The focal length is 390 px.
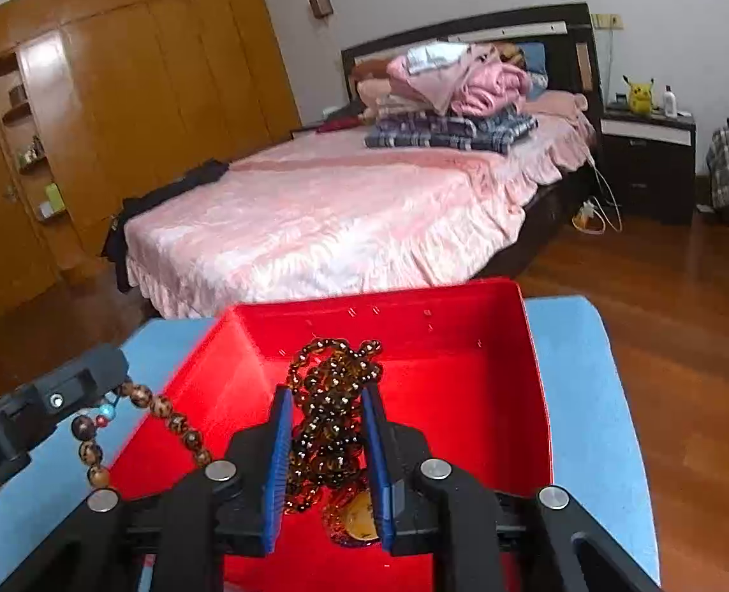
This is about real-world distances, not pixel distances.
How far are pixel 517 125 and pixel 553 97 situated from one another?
80.4 centimetres

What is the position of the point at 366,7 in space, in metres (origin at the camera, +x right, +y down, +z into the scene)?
(0.070, -2.096, 2.289)

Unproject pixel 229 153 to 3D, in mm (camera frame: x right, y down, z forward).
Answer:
(-1155, -1256, 3124)

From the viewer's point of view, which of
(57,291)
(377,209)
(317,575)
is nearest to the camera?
(317,575)

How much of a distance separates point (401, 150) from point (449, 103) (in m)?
0.249

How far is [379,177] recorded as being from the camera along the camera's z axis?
104.0 cm

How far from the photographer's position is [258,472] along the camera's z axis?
7.8 centimetres

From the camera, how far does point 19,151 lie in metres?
1.981

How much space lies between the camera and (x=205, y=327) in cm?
45.9

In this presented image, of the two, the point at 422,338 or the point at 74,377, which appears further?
the point at 422,338

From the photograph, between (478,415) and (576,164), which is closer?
(478,415)

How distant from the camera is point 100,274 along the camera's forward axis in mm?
2602

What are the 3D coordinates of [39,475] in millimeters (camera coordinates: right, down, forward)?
(-325, 186, 264)

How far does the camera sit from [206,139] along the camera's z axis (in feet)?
9.630

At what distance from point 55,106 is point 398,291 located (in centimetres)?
315.2

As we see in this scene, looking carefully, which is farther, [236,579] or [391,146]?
[391,146]

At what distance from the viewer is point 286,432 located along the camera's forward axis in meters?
0.100

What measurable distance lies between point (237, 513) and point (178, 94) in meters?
3.419

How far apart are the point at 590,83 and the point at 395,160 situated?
53.04 inches

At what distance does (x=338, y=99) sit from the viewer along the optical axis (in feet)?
9.898

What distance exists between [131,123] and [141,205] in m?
1.547

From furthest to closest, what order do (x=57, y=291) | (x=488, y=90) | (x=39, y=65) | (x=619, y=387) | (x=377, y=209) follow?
(x=57, y=291)
(x=39, y=65)
(x=488, y=90)
(x=377, y=209)
(x=619, y=387)

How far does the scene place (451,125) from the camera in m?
1.169
